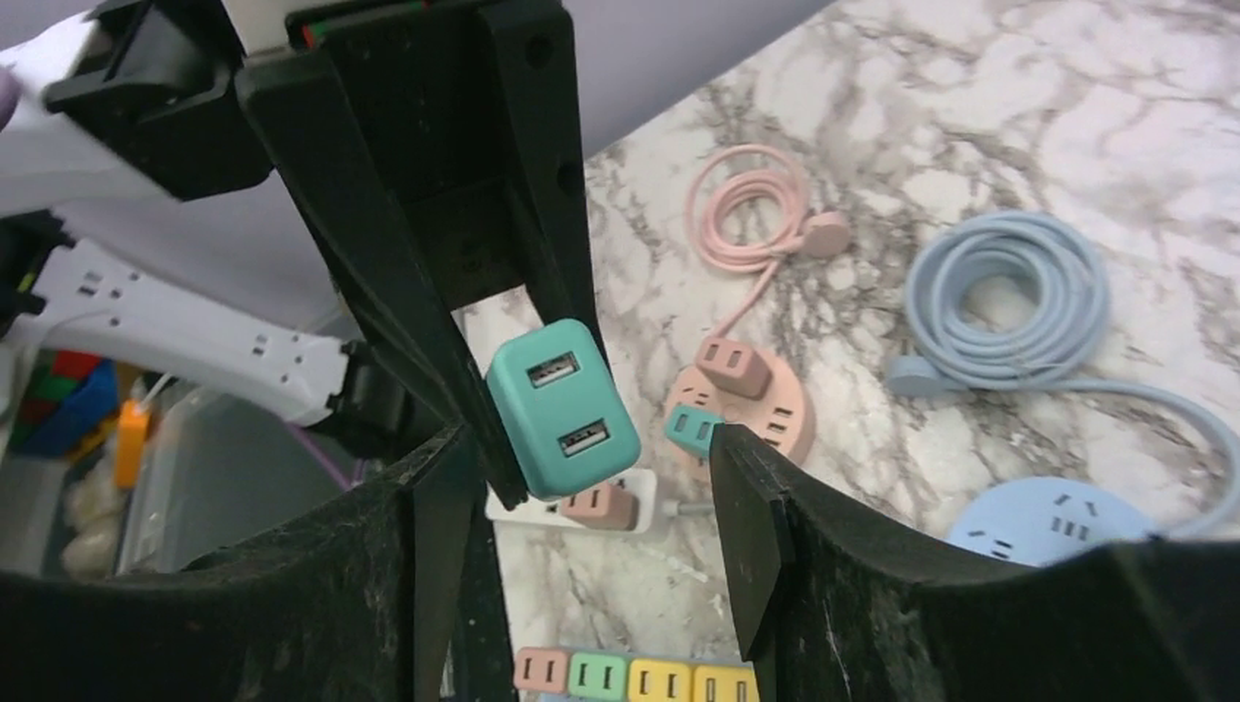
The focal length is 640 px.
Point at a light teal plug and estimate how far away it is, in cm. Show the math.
Location: (571, 427)
Edge pixels: (532, 333), (592, 485)
Size in the image = sqrt((592 - 532)^2 + (485 - 333)^2) = 163 px
Actual size ≈ 4.0 cm
Distance from the camera = focal length * actual size / size in the image = 640 * 4.0 / 163 = 15.7 cm
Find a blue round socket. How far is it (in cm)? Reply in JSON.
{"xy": [1036, 519], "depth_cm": 35.0}
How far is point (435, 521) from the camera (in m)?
0.110
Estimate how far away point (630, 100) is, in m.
0.703
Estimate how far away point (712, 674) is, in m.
0.356
